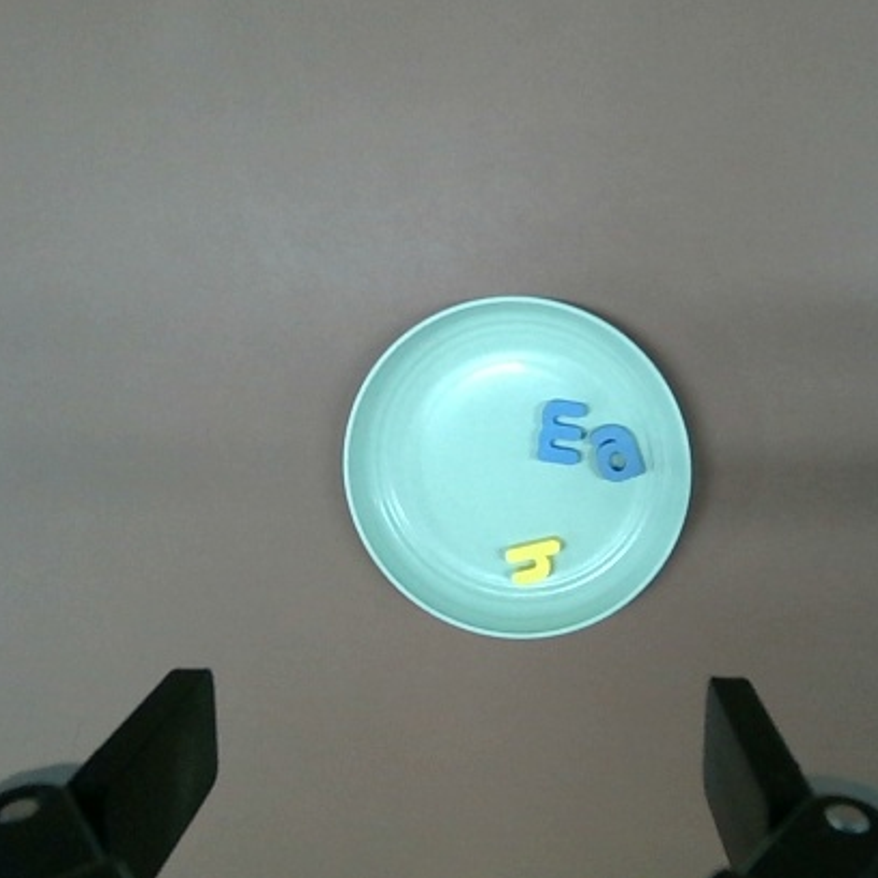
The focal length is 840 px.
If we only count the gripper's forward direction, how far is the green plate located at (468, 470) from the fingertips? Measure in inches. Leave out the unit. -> 13
